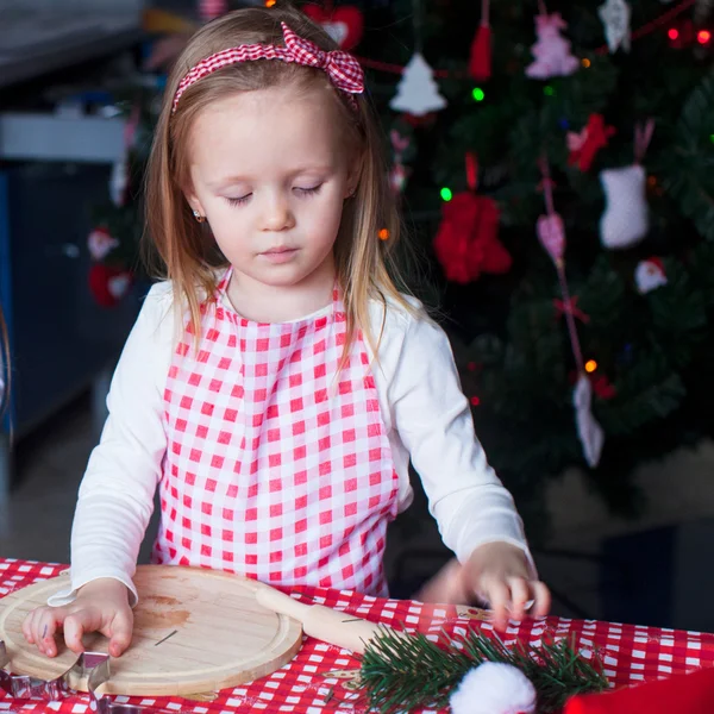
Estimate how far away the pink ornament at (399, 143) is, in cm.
245.7
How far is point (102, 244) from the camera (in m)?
2.95
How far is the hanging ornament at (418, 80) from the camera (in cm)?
231.2
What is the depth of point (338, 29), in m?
2.35
